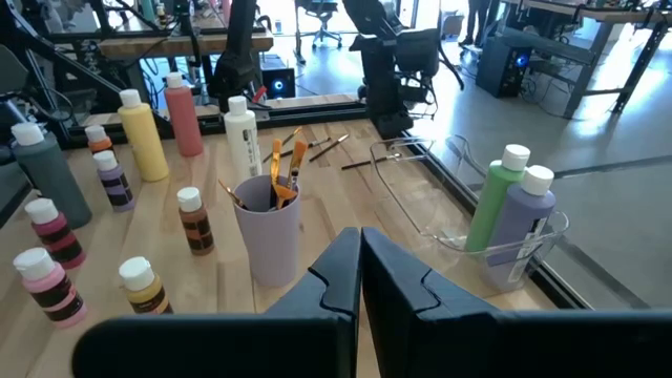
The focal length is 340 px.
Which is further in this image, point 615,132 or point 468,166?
point 615,132

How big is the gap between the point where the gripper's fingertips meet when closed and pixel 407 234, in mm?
428

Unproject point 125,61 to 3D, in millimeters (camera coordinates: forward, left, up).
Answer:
(1568, 967, 590)

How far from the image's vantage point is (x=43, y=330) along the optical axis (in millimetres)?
378

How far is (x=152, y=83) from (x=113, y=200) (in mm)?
1374

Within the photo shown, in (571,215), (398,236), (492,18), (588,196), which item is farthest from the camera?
(492,18)

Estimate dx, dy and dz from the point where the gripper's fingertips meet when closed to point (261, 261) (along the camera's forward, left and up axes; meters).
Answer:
(0.306, 0.098, -0.072)

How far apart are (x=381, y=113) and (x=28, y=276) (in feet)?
1.785

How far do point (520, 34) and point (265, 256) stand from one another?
351.7 cm

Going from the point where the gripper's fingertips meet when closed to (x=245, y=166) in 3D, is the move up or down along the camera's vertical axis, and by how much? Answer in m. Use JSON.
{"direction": "up", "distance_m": 0.055}

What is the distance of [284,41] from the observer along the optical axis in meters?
4.172

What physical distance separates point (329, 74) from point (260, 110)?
9.796ft

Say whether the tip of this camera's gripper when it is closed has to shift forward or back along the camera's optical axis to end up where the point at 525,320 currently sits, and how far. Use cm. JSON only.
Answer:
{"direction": "back", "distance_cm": 7.3}

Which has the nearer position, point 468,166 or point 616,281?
point 616,281

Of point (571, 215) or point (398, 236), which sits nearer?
point (398, 236)

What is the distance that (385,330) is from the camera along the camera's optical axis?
3.06 inches

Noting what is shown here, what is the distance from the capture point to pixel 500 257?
41.0cm

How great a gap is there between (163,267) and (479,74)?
144.12 inches

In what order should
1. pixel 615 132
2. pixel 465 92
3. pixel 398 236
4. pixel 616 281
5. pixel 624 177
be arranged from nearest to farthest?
1. pixel 398 236
2. pixel 616 281
3. pixel 624 177
4. pixel 615 132
5. pixel 465 92

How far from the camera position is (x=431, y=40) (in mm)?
539

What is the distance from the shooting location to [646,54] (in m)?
2.817

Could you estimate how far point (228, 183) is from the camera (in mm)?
627

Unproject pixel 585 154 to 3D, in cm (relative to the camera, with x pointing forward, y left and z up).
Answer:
(238.5, -178.7, 23.6)

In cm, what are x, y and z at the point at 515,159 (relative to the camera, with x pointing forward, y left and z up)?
(39.0, -20.9, 3.4)

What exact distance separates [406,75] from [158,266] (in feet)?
1.670

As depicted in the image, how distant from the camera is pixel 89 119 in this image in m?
0.837

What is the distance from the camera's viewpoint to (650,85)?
349.2 centimetres
